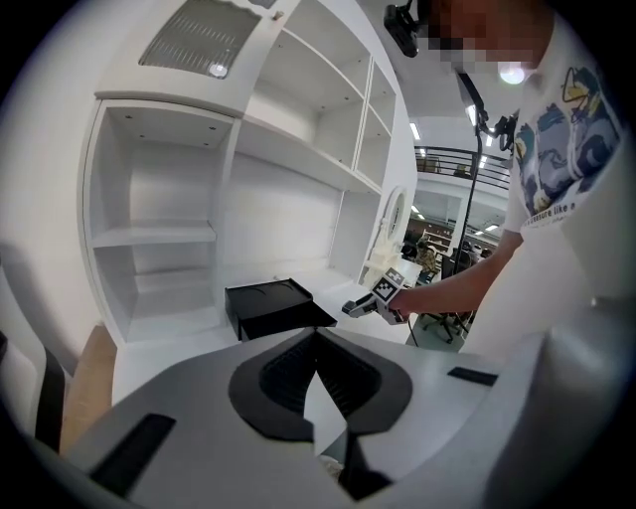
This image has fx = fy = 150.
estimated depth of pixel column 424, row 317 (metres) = 1.925
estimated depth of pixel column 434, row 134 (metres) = 2.795
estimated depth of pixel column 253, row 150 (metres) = 0.404
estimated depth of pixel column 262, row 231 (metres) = 0.603
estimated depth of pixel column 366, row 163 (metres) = 0.722
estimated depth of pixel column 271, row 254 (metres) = 0.669
